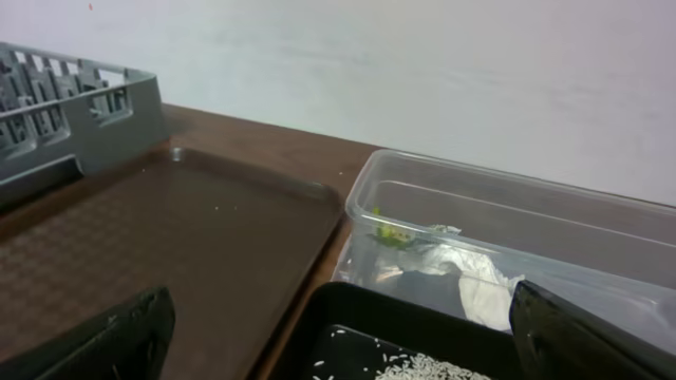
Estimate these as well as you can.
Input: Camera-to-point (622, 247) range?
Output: Approximately 33.1 cm
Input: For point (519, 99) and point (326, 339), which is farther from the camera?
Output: Point (519, 99)
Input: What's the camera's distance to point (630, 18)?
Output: Approximately 43.9 cm
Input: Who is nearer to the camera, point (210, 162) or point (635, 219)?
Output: Point (635, 219)
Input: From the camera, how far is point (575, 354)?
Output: Approximately 6.7 cm
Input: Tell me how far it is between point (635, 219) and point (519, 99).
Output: Approximately 26.0 cm
